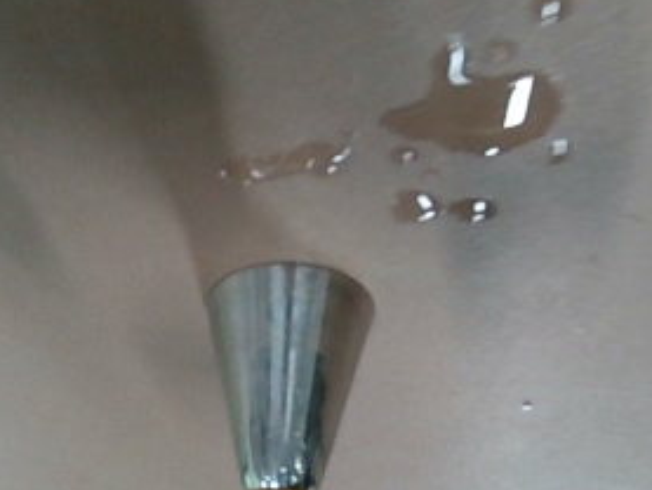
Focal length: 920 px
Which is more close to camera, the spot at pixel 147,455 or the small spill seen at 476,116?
small spill seen at 476,116
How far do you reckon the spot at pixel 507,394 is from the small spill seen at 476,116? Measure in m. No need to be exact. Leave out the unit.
0.11
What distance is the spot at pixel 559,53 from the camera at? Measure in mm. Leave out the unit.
153
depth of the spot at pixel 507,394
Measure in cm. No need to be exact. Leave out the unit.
26
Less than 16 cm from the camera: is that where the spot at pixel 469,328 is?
no
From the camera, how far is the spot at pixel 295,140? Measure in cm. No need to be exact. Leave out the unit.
17
